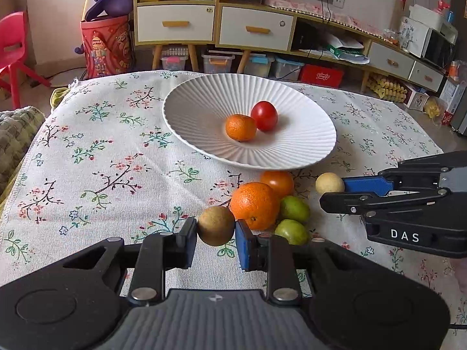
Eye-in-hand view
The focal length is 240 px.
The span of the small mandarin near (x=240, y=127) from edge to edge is 36 millimetres.
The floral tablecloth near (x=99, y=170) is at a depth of 233 millimetres.
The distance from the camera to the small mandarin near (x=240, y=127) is 265 millimetres.
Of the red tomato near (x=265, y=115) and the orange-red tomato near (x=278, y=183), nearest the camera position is the orange-red tomato.
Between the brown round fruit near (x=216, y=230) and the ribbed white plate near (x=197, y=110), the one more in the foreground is the brown round fruit.
